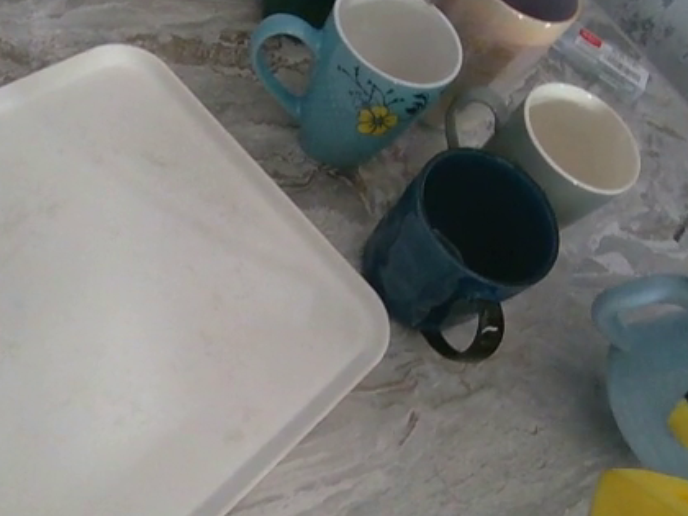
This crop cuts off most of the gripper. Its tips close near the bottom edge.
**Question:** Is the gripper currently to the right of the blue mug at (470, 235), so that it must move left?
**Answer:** No

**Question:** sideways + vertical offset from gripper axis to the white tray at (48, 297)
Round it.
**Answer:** Left: 12 centimetres and down: 9 centimetres

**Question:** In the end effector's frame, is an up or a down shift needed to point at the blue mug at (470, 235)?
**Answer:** Down

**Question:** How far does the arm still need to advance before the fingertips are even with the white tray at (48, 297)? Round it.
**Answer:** 24 centimetres

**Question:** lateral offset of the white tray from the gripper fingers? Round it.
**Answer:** Left: 12 centimetres

